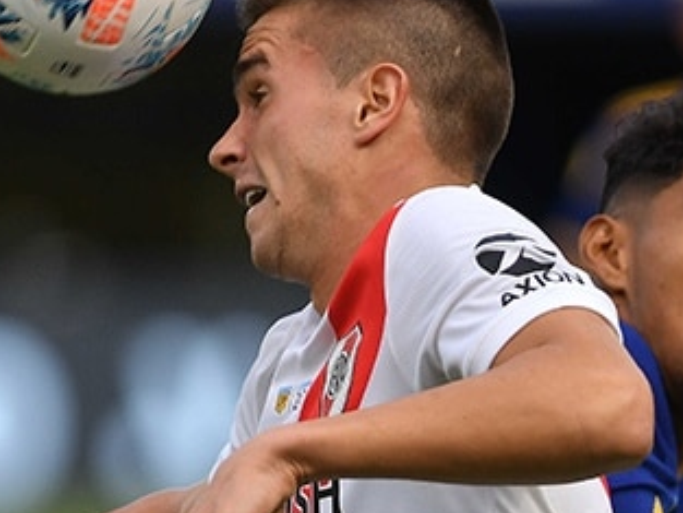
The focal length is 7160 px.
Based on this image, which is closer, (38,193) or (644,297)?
(644,297)

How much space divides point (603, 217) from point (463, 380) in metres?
2.07

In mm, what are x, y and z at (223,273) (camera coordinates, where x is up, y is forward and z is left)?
(-124, 50910, 837)

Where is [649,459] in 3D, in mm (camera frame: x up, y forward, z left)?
(-271, 9538, -410)

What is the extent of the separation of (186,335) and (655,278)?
3635 cm

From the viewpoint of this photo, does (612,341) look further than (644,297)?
No

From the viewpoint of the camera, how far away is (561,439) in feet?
25.9

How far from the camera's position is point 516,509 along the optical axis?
8690 millimetres

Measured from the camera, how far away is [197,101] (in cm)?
5746

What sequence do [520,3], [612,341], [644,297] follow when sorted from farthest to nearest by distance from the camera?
1. [520,3]
2. [644,297]
3. [612,341]

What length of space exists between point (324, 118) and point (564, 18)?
4321 cm

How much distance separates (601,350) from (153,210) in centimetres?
5007

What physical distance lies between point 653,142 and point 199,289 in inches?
1432

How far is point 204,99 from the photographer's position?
189 ft

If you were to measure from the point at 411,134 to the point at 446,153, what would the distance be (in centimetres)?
9

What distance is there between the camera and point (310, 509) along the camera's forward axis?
8.99m

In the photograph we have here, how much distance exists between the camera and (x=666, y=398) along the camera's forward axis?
9741mm

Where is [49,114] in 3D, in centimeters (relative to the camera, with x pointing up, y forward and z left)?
(114, 5768, 235)

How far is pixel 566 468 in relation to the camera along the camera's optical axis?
7971 mm

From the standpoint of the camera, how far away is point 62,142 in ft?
189

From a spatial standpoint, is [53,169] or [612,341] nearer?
[612,341]

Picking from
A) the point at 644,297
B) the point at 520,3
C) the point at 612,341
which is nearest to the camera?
the point at 612,341

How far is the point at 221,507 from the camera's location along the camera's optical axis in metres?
7.71
